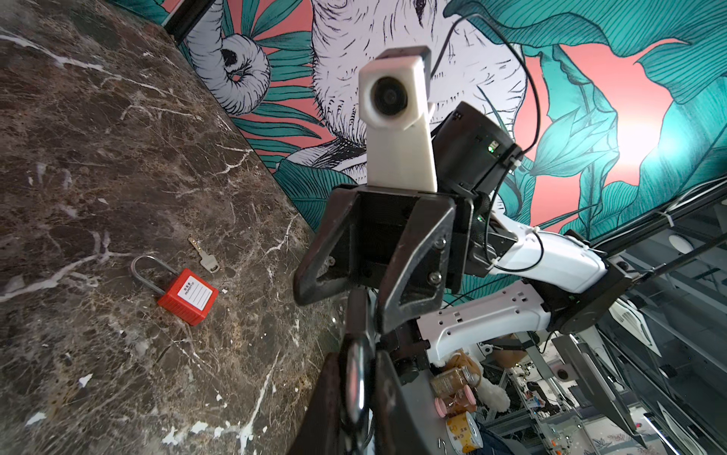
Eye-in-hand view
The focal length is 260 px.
Relative to the red plastic-cased padlock, is the gripper on the right or the left in this photo?
[a] right [b] left
[a]
Give the horizontal direction the small silver key has to move in to be centred in the image.
[a] right [b] left
[a]
Does 40 centimeters of forward motion overshoot the small silver key, in terms of where the gripper's fingertips end up?
[a] No [b] Yes
[b]
